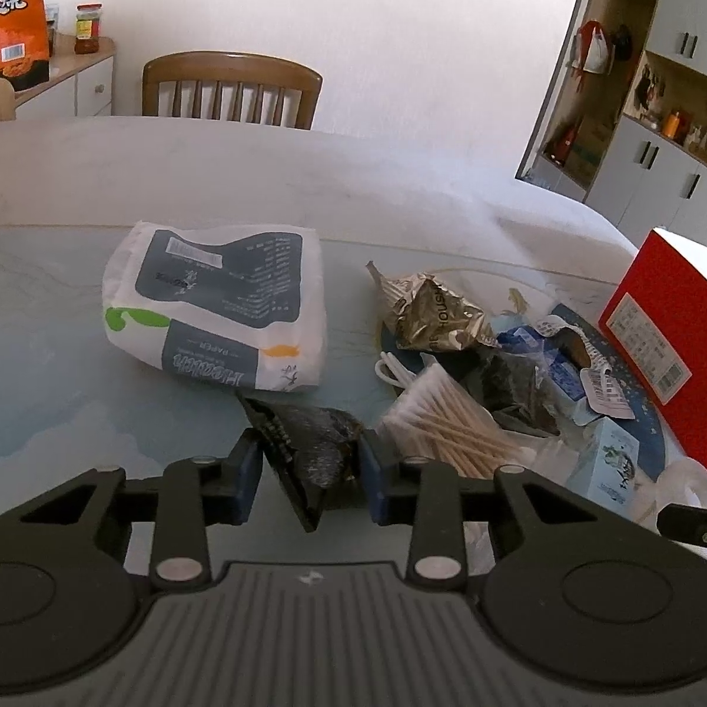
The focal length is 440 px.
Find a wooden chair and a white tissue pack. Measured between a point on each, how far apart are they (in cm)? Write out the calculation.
Wooden chair: pixel (232, 70), depth ~ 94.8 cm
White tissue pack: pixel (215, 309), depth ~ 22.3 cm
Gap in the image plane ~ 65.3 cm
Depth gap = 94.8 - 22.3 = 72.5 cm
Total distance = sqrt(gap in the image plane**2 + depth gap**2) = sqrt(65.3**2 + 72.5**2) = 97.6 cm
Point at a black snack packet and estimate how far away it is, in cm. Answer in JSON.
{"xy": [306, 452], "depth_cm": 12.8}
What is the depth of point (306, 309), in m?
0.224
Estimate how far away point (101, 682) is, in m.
0.035
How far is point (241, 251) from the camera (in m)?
0.252
